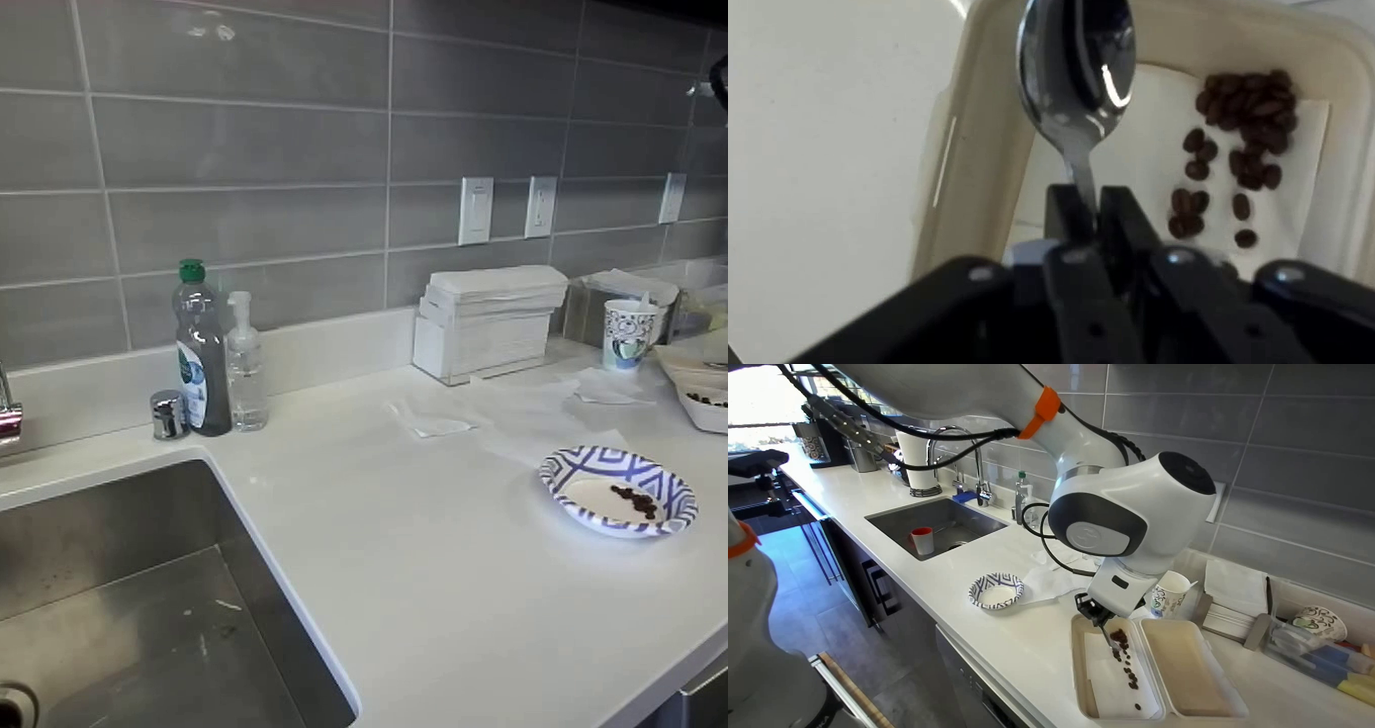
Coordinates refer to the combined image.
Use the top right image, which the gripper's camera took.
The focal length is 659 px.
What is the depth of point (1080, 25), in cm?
17.7
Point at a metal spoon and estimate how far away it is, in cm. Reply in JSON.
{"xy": [1077, 42], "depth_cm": 17.8}
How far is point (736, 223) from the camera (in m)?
0.292
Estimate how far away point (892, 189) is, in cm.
28.8
